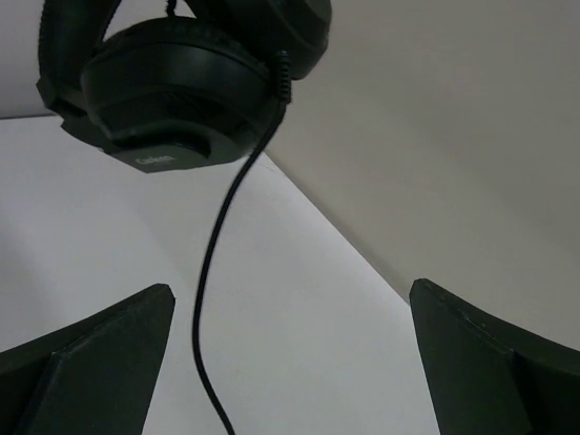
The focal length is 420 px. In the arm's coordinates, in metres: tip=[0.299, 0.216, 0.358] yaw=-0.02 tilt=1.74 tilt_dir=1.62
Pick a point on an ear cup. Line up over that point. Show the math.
Ear cup: pixel (173, 89)
Spot straight below the gripper: below the picture
Offset right in the picture: about -0.060 m
Offset up in the picture: about 0.051 m
Picture right, in the arm's axes = (cos(yaw), sin(yaw)) = (cos(-0.02), sin(-0.02)) = (1.000, -0.020)
Picture up, in the arm's axes = (-sin(yaw), cos(yaw)) = (0.020, 1.000)
Move = offset right * picture right + offset up * picture up = -0.060 * (1.000, -0.020) + 0.051 * (0.020, 1.000) = (-0.059, 0.052) m
Goal = tip + move = (0.299, 0.216) + (-0.059, 0.052) = (0.240, 0.268) m
Distance to move = sqrt((-0.059)^2 + 0.052^2) = 0.079 m
Lined up before the move (within 0.02 m)? 0.079 >= 0.02, so no
